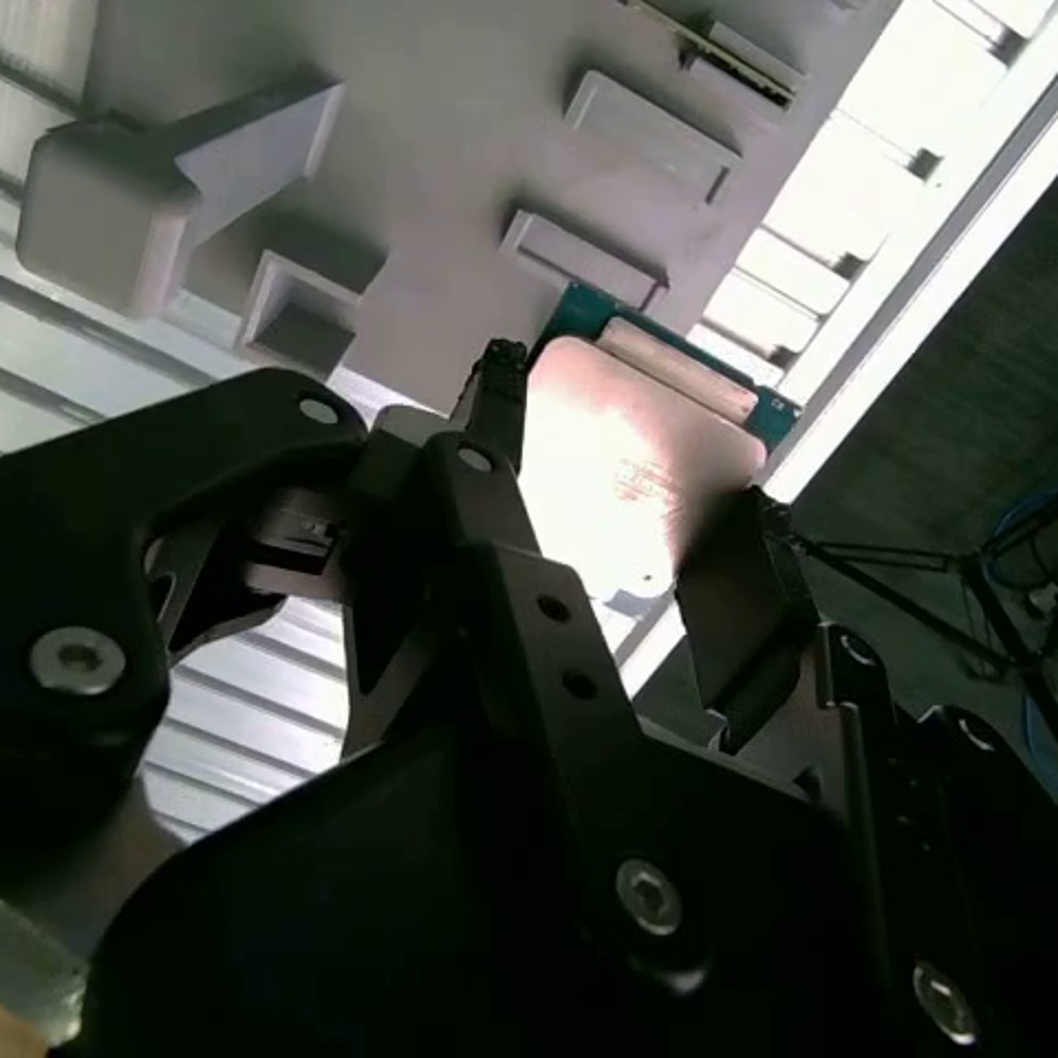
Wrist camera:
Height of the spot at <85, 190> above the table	142 mm
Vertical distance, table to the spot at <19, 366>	0 mm
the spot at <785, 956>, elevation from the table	266 mm
